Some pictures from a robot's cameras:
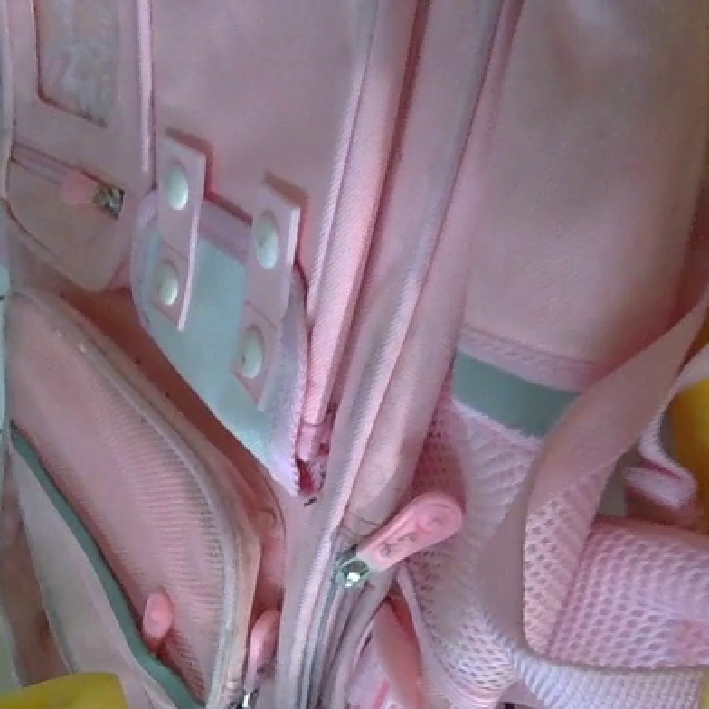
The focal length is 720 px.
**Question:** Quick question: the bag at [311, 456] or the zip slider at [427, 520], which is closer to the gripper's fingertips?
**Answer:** the zip slider

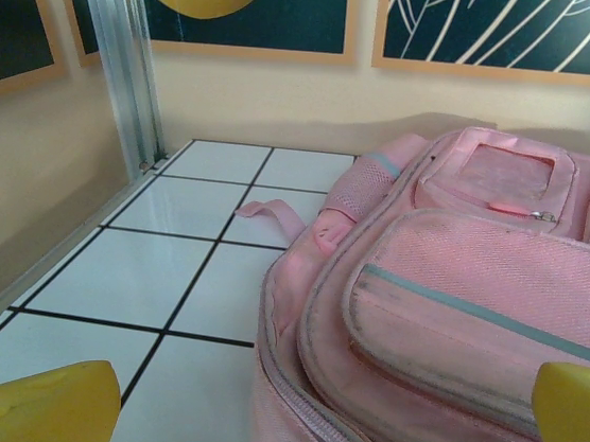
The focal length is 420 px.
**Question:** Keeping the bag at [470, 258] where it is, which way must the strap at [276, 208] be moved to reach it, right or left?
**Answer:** right

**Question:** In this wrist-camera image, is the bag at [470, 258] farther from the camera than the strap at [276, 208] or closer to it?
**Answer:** closer

